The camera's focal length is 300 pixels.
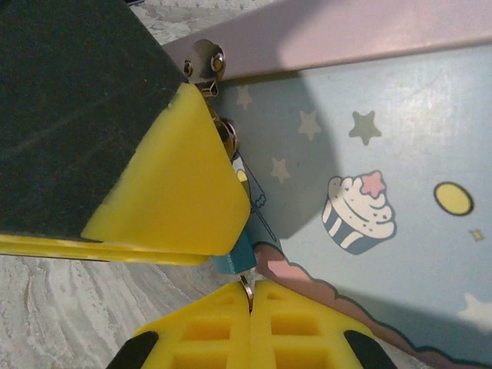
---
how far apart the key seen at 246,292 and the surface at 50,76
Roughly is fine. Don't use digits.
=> Seven centimetres.
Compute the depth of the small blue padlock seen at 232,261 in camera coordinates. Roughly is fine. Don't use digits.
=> Eight centimetres.
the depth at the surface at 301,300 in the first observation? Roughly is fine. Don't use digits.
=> Eight centimetres.
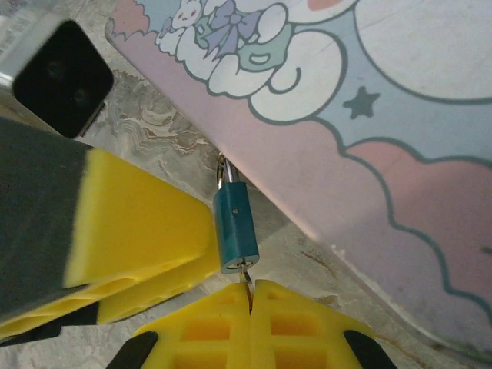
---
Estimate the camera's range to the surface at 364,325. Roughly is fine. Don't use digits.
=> Seven centimetres.
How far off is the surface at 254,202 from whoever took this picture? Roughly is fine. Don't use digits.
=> Fifteen centimetres.
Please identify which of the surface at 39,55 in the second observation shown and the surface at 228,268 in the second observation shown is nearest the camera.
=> The surface at 228,268 in the second observation shown.
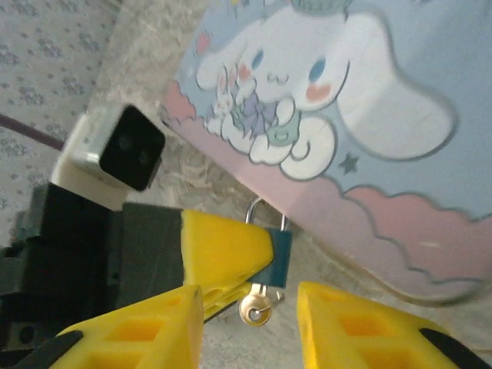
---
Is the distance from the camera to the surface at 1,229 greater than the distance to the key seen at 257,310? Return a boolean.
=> True
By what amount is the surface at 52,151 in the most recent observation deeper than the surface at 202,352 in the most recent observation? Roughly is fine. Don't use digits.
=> Forty-five centimetres.
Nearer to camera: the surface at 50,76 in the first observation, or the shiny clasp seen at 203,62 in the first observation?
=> The surface at 50,76 in the first observation.
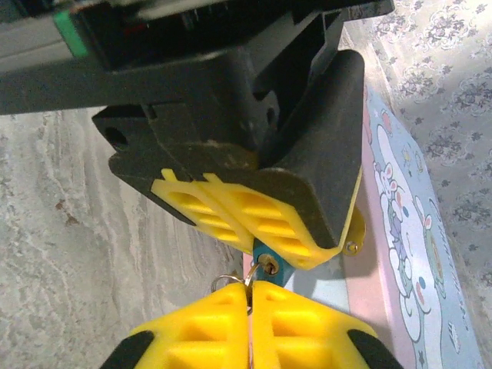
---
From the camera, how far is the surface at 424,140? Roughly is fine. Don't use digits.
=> Fifty-one centimetres.
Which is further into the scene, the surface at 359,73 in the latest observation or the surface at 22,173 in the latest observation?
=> The surface at 22,173 in the latest observation.
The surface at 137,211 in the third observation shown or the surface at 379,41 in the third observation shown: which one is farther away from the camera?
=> The surface at 137,211 in the third observation shown.
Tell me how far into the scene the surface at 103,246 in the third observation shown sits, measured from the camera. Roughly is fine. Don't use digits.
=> Thirteen centimetres.
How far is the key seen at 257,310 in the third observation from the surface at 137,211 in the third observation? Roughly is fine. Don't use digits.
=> Seven centimetres.
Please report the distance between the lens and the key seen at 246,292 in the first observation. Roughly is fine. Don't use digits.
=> Eight centimetres.
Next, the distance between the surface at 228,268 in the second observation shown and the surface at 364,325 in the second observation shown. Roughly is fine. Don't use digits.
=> Four centimetres.
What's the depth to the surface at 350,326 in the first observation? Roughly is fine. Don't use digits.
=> Six centimetres.
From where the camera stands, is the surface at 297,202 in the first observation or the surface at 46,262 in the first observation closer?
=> The surface at 297,202 in the first observation.
